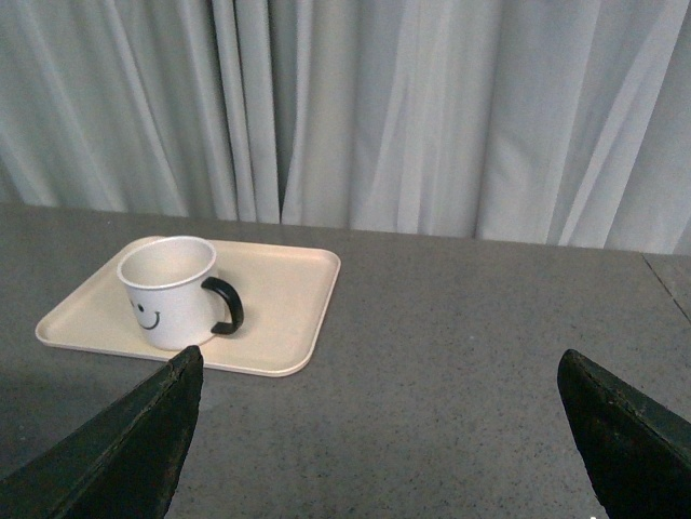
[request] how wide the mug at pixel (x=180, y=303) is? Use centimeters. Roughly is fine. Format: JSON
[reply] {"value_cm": 9}
